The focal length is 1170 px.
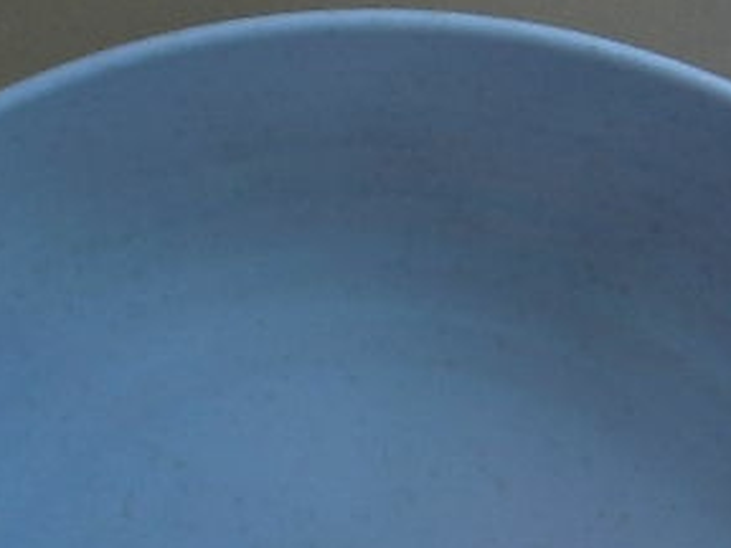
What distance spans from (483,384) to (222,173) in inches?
1.96

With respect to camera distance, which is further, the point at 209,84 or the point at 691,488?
the point at 691,488

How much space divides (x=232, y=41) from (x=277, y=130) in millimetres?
15

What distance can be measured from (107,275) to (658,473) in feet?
0.28

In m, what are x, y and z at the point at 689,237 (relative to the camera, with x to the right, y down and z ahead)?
(0.045, -0.005, 0.167)

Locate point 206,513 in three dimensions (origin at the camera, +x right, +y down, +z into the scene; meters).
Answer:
(-0.023, 0.035, 0.174)

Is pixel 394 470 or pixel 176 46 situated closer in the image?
pixel 176 46

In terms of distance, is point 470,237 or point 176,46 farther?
point 470,237

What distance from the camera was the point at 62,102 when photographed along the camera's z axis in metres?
0.15

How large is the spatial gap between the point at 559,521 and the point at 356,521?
0.097 ft

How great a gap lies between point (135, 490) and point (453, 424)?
1.87 inches

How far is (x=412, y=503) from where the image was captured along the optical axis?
0.17 m

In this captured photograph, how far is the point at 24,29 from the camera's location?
181 millimetres

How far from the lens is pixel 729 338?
0.17 metres

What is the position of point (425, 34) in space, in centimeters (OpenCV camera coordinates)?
(0.8, -3.2, 15.3)

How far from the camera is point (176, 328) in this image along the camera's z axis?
0.17m

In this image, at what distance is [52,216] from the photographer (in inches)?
6.25

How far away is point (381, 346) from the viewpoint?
0.575ft

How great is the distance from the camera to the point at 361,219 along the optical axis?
169 mm

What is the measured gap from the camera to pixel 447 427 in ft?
0.57

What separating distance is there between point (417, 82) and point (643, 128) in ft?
0.10
